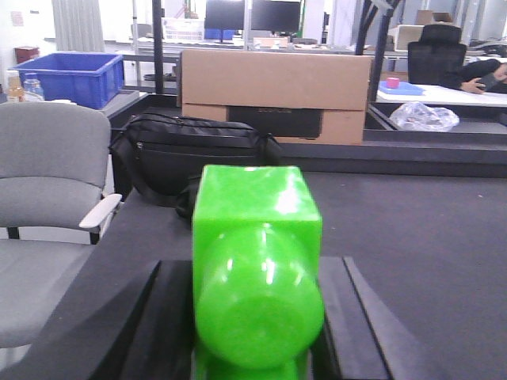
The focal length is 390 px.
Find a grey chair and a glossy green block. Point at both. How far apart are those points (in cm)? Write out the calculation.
Grey chair: pixel (48, 166), depth: about 125.6 cm
Glossy green block: pixel (258, 237), depth: about 8.4 cm
Difference in the image plane: about 62.6 cm
Depth difference = 125.6 - 8.4 = 117.2 cm
Distance = sqrt(difference in the image plane^2 + depth difference^2) = sqrt(62.6^2 + 117.2^2) = 132.9 cm
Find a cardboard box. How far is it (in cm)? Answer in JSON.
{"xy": [274, 87], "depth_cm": 94.2}
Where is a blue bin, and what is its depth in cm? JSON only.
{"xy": [67, 76], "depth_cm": 147.9}
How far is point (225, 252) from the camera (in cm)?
8.2
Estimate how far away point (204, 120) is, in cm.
86.5
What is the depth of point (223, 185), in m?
0.103
